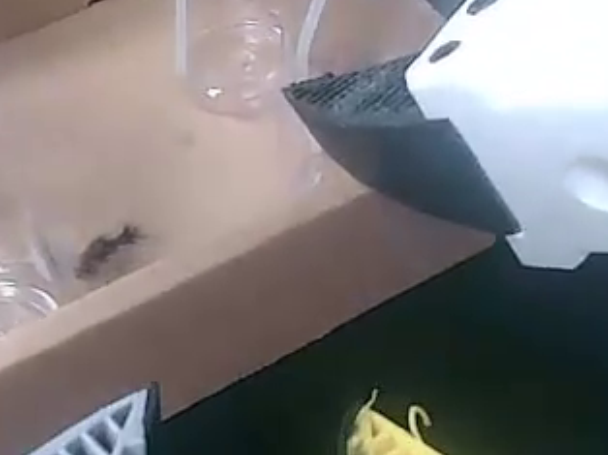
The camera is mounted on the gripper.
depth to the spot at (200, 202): 245 mm
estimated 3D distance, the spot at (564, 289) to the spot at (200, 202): 99 mm
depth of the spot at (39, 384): 160 mm
